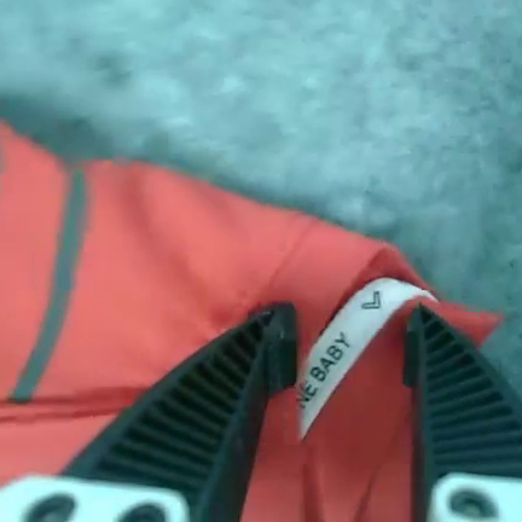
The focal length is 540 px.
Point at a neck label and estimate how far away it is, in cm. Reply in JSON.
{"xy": [343, 347], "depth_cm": 13.4}
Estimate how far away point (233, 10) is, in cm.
14.1
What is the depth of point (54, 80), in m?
0.13
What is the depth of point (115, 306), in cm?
12.8
